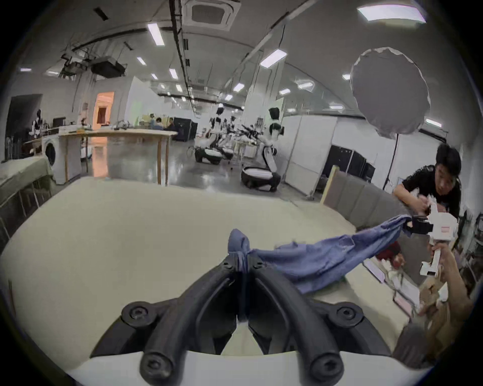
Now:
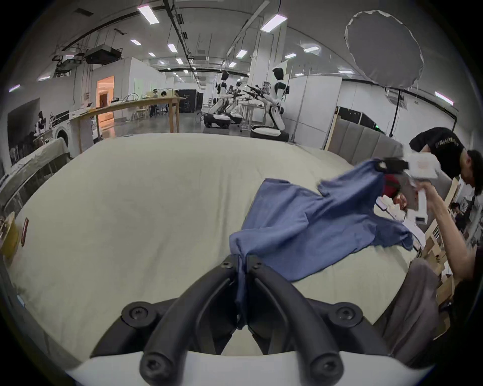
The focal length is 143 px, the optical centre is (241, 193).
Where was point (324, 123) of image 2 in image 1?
[317, 163]
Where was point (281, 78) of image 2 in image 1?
[277, 117]
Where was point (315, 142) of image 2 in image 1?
[306, 183]
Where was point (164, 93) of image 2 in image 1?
[159, 119]
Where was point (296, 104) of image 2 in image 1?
[289, 143]
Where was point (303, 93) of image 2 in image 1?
[296, 132]
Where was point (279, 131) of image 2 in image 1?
[271, 173]
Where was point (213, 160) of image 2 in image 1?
[199, 251]
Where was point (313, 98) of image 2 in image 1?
[306, 138]
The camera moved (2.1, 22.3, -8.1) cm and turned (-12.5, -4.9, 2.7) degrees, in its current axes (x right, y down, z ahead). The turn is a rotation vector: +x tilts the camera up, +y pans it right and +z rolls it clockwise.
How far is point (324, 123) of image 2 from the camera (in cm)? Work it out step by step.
In image 1: (317, 163)
Lens distortion: too large to triangulate
Depth by eye ~ 230.8 cm
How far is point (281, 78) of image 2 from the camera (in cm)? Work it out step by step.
In image 1: (277, 117)
Lens distortion: too large to triangulate
Depth by eye ~ 193.4 cm
